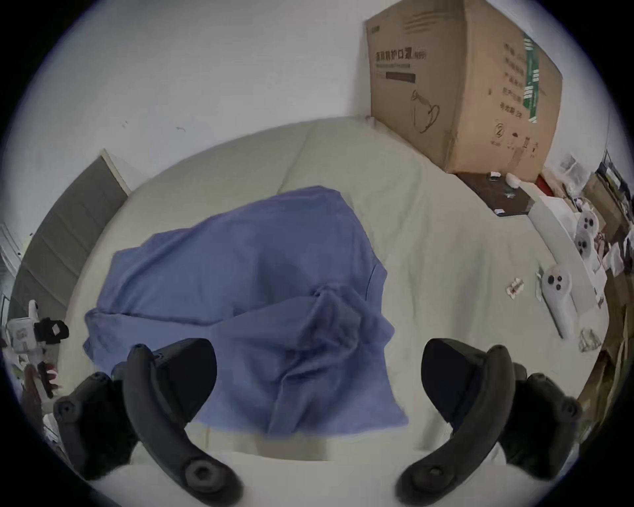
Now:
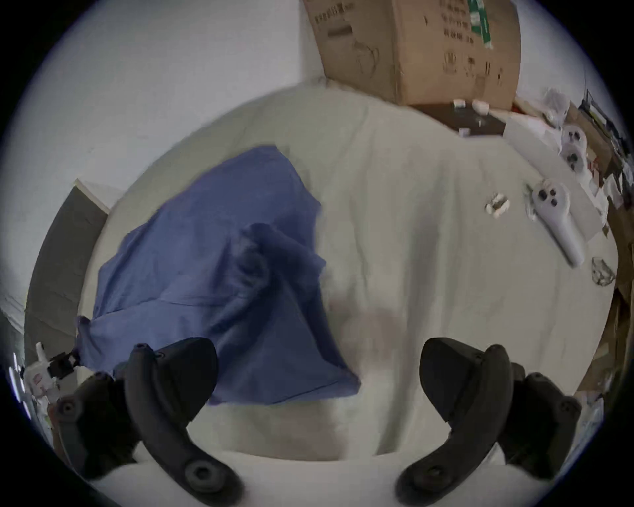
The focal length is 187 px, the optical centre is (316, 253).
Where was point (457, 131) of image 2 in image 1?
[493, 210]
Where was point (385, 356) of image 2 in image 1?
[425, 400]
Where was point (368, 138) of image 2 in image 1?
[423, 207]
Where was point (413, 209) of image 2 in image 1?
[456, 287]
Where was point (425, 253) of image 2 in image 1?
[460, 326]
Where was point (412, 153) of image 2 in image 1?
[458, 231]
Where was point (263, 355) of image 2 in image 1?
[329, 396]
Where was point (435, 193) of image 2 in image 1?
[472, 275]
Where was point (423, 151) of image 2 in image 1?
[467, 230]
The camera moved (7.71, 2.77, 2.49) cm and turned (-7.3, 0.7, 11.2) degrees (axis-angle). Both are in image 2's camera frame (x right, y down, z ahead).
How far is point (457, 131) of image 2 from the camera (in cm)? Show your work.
Same point in image 1: (493, 210)
Lens distortion: too large to triangulate
Estimated depth ≈ 22.2 cm
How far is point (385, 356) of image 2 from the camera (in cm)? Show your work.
Same point in image 1: (425, 400)
Lens distortion: too large to triangulate
Estimated depth ≈ 11.5 cm
